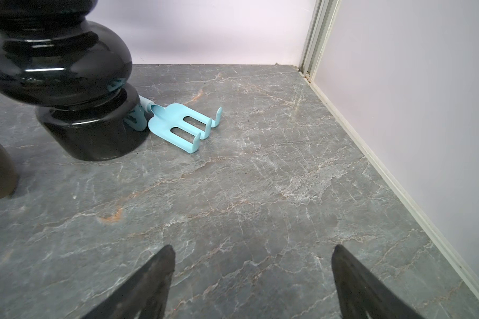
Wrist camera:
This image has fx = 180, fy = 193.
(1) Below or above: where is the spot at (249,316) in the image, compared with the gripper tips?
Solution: Below.
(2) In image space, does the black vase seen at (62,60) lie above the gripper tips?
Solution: Yes.
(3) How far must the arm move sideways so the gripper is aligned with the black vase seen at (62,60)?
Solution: 149 mm to the left.
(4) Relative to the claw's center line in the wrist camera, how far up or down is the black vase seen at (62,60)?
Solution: 87 mm up.
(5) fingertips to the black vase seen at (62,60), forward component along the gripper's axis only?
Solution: 92 mm.
